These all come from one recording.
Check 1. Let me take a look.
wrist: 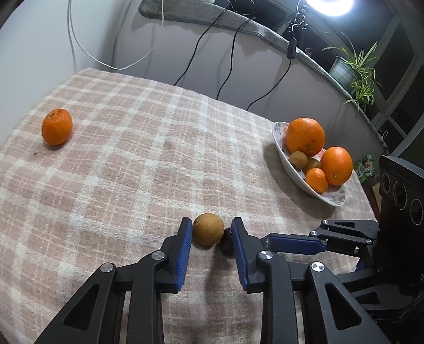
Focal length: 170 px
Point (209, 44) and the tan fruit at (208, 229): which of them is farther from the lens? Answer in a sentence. That would be point (209, 44).
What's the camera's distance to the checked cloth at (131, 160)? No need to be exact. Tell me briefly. Roughly 15 centimetres from the viewpoint.
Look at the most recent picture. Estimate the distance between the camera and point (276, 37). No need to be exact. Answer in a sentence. It's roughly 34 centimetres from the lens.
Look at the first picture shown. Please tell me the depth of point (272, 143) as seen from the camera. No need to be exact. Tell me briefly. Somewhere near 29 centimetres.
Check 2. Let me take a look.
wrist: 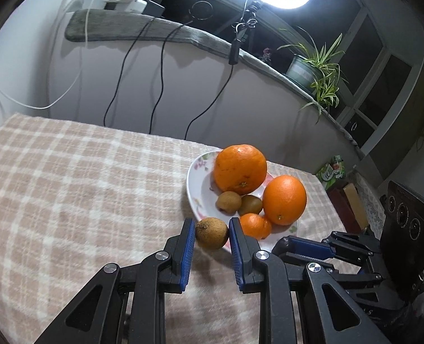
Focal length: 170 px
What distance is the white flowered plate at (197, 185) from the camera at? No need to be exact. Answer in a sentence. I'd estimate 21 centimetres.
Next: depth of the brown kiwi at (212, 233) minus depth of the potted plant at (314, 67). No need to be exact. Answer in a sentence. I'd say -32 centimetres.
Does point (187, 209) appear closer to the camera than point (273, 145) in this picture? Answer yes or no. Yes.
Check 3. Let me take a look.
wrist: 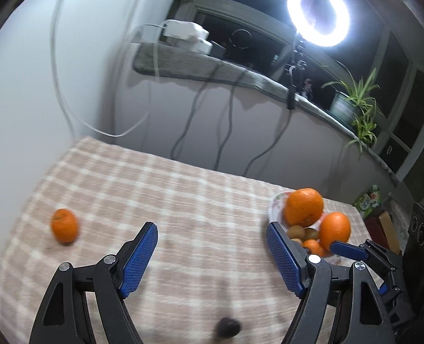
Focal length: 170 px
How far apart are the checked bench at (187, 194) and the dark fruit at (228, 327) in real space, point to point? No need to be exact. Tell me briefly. Around 20 centimetres, point to point.
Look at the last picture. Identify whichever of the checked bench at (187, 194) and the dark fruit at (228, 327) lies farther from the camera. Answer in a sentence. The checked bench lies farther out.
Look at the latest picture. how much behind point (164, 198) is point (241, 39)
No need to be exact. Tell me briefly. Roughly 67 centimetres farther from the camera.
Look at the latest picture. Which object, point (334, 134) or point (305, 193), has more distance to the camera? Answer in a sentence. I think point (334, 134).
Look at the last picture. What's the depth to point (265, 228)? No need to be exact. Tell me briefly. Around 26 centimetres.
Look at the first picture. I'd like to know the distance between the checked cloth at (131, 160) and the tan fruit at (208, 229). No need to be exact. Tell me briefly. approx 10 centimetres
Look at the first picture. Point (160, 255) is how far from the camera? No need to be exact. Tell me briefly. Estimated at 8 centimetres.
